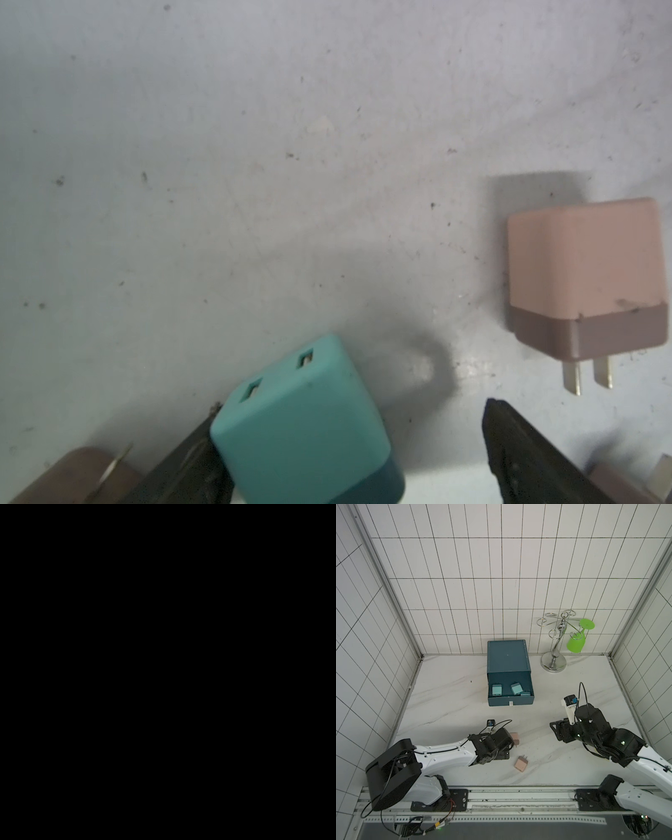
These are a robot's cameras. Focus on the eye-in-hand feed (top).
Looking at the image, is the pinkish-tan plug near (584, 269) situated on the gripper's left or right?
The answer is right.

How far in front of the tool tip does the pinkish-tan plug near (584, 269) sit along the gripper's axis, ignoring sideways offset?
It's 0.4 in.

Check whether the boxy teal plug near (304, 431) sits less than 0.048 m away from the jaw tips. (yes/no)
yes

